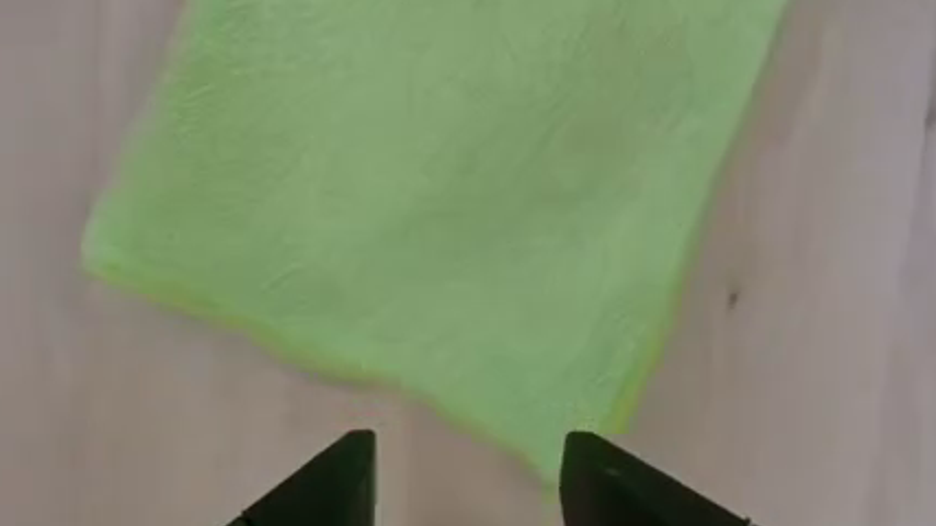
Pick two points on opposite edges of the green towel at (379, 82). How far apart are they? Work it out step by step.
Physical span ≈ 15.4 cm
Endpoints: (191, 2), (697, 218)
Span in pixels = sqrt((697 - 191)^2 + (218 - 2)^2) = 550 px
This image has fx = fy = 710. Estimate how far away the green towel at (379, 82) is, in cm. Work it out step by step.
Depth = focal length * physical span / span in pixels = 710 * 15.4 / 550 = 19.9 cm
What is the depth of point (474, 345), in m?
0.203
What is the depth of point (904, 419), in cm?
20.7
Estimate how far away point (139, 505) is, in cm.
20.4
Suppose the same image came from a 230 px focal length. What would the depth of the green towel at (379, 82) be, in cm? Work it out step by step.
Depth = focal length * physical span / span in pixels = 230 * 15.4 / 550 = 6.4 cm
